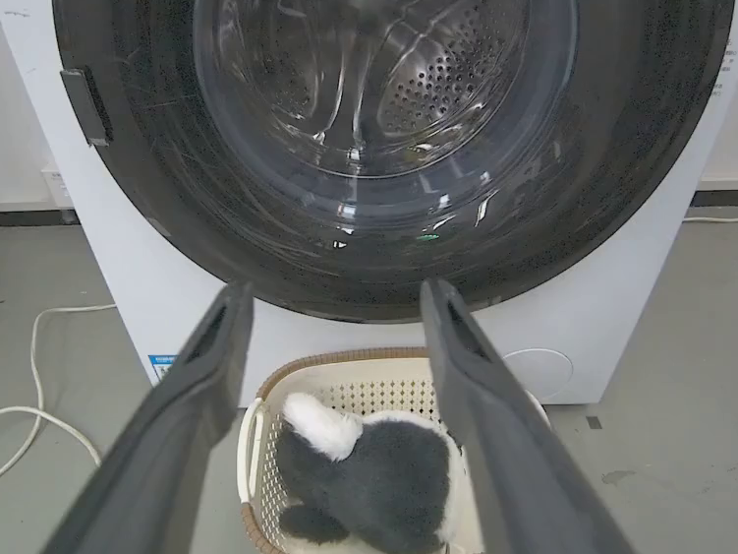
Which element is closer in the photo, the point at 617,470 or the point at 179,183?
the point at 179,183

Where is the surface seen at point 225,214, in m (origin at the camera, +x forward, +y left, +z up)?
(0.433, 0.132, 0.057)

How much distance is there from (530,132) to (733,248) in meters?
0.802

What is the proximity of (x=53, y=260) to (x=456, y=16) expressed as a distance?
3.275 feet

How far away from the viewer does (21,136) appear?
3.220 feet

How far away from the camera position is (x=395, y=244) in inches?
18.15

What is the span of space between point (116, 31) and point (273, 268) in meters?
0.231

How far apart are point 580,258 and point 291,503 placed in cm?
41.4

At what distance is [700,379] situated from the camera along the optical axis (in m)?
0.728

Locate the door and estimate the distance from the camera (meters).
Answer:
(383, 73), 0.431 meters

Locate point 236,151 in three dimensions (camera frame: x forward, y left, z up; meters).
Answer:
(0.438, 0.124, 0.116)

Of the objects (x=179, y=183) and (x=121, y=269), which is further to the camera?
(x=121, y=269)

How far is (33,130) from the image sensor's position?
3.187 ft

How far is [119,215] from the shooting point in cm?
46.5

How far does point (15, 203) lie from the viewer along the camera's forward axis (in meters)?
1.083

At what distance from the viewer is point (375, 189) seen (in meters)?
0.486

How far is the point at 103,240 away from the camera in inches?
19.04

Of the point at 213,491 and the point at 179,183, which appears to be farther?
the point at 213,491
